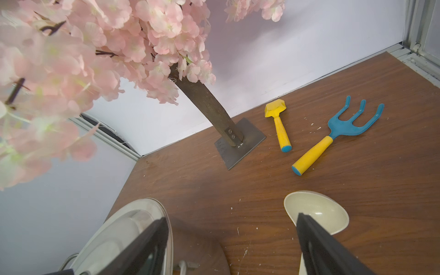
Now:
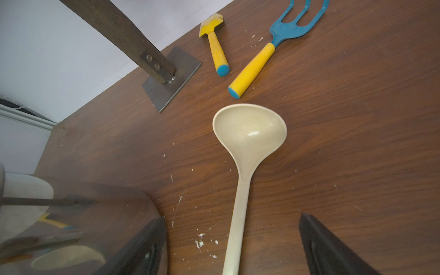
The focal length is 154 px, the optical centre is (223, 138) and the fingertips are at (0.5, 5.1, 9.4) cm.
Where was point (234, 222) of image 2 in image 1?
out of view
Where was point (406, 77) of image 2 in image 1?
out of view
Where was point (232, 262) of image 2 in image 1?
out of view
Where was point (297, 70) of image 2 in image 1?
[354, 163]
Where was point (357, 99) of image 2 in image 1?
[417, 204]
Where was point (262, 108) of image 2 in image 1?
[327, 198]
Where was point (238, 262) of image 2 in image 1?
out of view
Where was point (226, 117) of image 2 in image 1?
[296, 198]
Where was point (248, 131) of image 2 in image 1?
[313, 211]
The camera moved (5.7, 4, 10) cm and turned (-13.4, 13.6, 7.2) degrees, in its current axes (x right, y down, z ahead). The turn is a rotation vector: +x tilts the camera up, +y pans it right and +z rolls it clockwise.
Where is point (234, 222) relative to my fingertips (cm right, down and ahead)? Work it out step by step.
In image 1: out of view, so can't triangulate
Depth ≈ 19.0 cm
Right of the camera ≈ 1.3 cm
Down from the camera ≈ 9.7 cm
Offset = (right, down, depth) − fingertips = (1.3, 9.7, 19.0) − (0.5, 5.1, 9.4) = (0.8, 4.6, 9.6) cm
Between the fingers? no
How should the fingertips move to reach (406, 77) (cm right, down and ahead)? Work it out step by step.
In image 1: out of view, so can't triangulate
Depth ≈ 16.9 cm
Right of the camera ≈ 20.1 cm
Down from the camera ≈ -6.2 cm
Offset = (right, down, depth) − fingertips = (20.1, -6.2, 16.9) − (0.5, 5.1, 9.4) = (19.6, -11.3, 7.5) cm
Between the fingers? no
